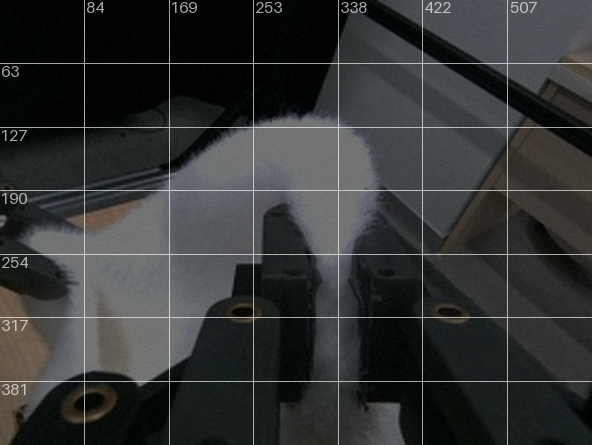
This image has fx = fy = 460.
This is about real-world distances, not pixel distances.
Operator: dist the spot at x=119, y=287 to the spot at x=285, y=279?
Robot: 0.5ft
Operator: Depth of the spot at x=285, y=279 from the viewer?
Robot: 0.3ft
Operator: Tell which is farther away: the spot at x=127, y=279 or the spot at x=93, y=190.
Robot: the spot at x=93, y=190
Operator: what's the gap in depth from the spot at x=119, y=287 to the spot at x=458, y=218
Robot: 4.3ft
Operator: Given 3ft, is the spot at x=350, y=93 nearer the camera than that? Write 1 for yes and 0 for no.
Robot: 0
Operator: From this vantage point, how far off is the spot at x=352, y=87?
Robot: 5.4ft
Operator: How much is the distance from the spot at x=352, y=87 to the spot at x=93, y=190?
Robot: 3.1ft
